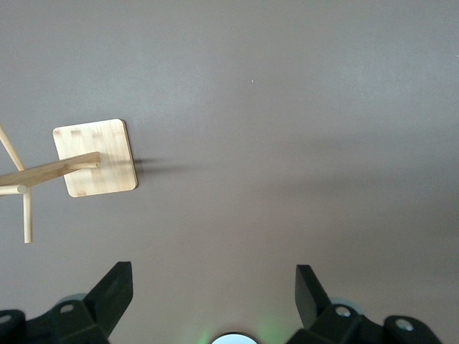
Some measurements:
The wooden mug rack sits 592 millimeters from the camera.
